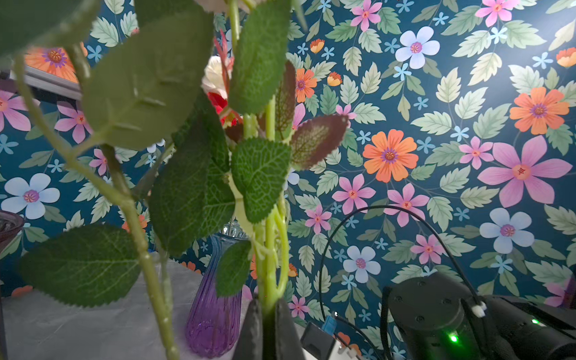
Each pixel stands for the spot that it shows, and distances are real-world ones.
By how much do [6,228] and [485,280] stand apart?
2.718ft

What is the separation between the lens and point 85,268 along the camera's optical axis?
0.085 metres

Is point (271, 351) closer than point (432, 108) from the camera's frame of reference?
Yes

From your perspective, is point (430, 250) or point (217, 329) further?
point (430, 250)

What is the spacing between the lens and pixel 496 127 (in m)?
0.521

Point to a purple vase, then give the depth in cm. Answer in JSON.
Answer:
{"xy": [213, 315], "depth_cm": 40.6}

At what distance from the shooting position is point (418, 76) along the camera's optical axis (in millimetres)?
563

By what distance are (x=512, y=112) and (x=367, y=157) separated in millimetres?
290

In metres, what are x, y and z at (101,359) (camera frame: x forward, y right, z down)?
(0.339, -0.302, 0.272)

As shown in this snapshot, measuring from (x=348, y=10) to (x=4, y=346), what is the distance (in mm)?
895

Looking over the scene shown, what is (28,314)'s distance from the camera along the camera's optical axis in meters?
0.370

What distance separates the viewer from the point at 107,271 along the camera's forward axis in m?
0.087

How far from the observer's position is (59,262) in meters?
0.082

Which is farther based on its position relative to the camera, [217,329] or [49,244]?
[217,329]

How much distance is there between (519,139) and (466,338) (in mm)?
499

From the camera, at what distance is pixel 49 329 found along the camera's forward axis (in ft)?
1.175

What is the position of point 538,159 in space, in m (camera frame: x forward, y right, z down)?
(0.502, 0.507, -0.038)

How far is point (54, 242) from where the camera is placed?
84 mm
